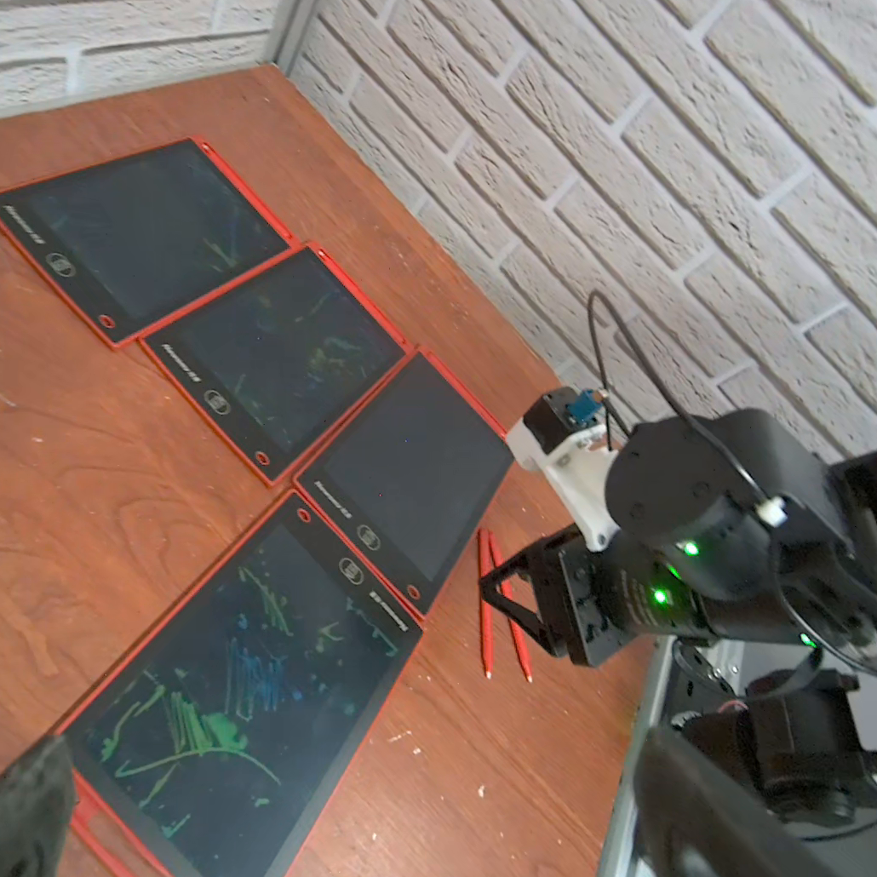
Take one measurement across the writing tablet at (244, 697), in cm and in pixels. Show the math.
True size ≈ 13.9 cm
Opposite edges: (164, 620), (335, 784)
Size in pixels = √((335 − 164)² + (784 − 620)²) = 237 px
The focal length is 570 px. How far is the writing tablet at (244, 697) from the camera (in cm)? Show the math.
Depth = focal length × true size ÷ size in pixels = 570 × 13.9 ÷ 237 = 33.4 cm
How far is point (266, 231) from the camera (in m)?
0.532
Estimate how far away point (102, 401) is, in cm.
38.4
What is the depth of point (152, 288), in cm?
44.2
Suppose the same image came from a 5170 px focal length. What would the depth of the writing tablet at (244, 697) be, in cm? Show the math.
Depth = focal length × true size ÷ size in pixels = 5170 × 13.9 ÷ 237 = 303.2 cm
